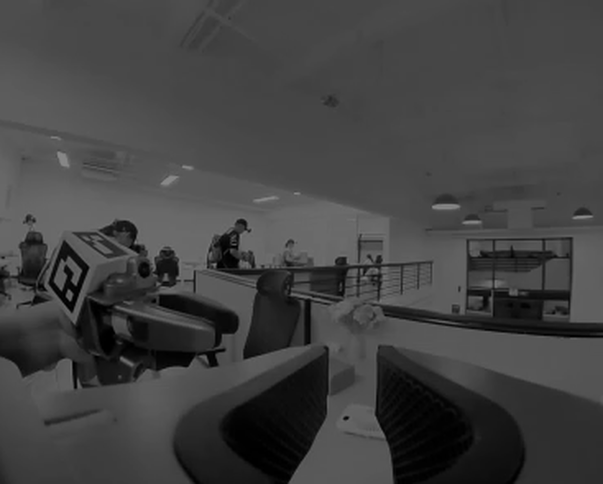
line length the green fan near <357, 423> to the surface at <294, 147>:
3.33 m.
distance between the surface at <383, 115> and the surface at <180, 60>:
2.95 m.
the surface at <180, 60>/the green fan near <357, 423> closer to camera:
The green fan near <357, 423>.
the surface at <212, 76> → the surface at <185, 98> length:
0.43 m.
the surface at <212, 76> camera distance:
2.54 m.
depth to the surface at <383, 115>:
3.52 m.
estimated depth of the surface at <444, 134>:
3.63 m.
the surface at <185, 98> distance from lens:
2.42 m.
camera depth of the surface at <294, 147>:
3.38 m.
